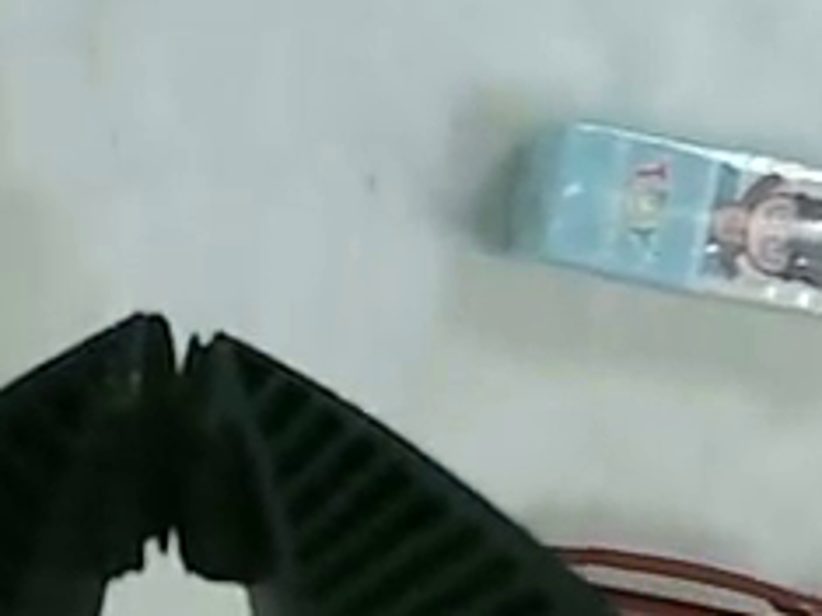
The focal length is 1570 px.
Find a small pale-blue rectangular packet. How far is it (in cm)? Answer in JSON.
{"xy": [645, 208], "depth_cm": 17.1}
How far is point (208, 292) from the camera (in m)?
0.182
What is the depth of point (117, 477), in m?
0.118
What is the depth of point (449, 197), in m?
0.184
